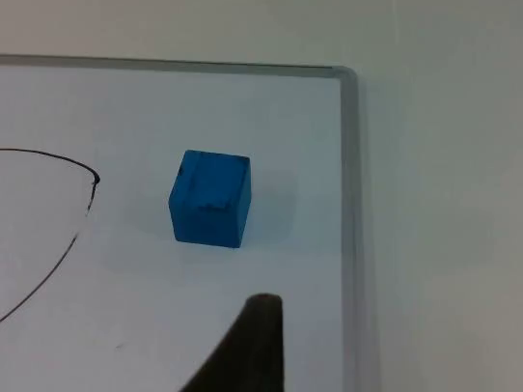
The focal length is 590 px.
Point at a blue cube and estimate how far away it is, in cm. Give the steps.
Location: (211, 198)
Edge pixels: (204, 243), (215, 152)
Size in pixels = √((215 − 204)² + (243 − 152)²) = 92 px
Real size ≈ 6.9 cm
Distance from the camera = focal length × real size / size in pixels = 590 × 6.9 / 92 = 44.2 cm
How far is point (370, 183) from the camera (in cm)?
49.6
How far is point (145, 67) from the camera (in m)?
0.585
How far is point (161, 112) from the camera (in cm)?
54.3
